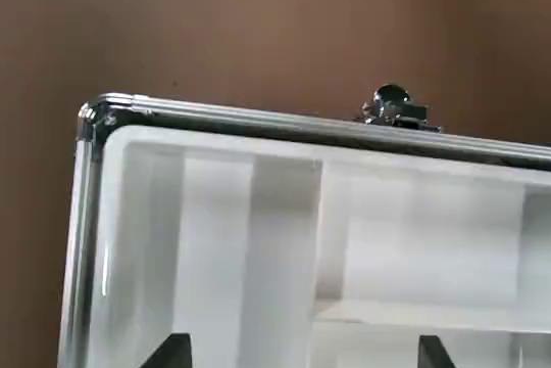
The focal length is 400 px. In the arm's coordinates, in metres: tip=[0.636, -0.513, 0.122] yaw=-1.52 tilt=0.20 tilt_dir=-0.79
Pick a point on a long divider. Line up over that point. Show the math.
Long divider: pixel (312, 339)
Where the gripper would land: (301, 319)
Gap right in the image ≈ 0.005 m
Gap up in the image ≈ -0.011 m
Image right, in the arm's axes = (cos(yaw), sin(yaw)) = (cos(-1.52), sin(-1.52)) = (0.051, -0.999)
Image up, in the arm's axes = (-sin(yaw), cos(yaw)) = (0.999, 0.051)
Move = gap right × image right + gap up × image up = 0.005 × (0.051, -0.999) + (-0.011) × (0.999, 0.051) = (-0.011, -0.006) m
Goal = tip + move = (0.636, -0.513) + (-0.011, -0.006) = (0.625, -0.519) m
Distance to move = √((-0.011)² + (-0.006)²) = 0.013 m
Lined up already (within 0.02 m)? 0.013 < 0.02, so yes
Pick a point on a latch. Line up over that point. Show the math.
Latch: pixel (396, 109)
Where the gripper would land: (301, 319)
Gap right in the image ≈ 0.038 m
Gap up in the image ≈ 0.094 m
Image right, in the arm's axes = (cos(yaw), sin(yaw)) = (cos(-1.52), sin(-1.52)) = (0.051, -0.999)
Image up, in the arm's axes = (-sin(yaw), cos(yaw)) = (0.999, 0.051)
Move = gap right × image right + gap up × image up = 0.038 × (0.051, -0.999) + 0.094 × (0.999, 0.051) = (0.096, -0.033) m
Goal = tip + move = (0.636, -0.513) + (0.096, -0.033) = (0.732, -0.546) m
Distance to move = √(0.096² + (-0.033)²) = 0.102 m
Lined up already (within 0.02 m)? 0.102 ≥ 0.02, so no
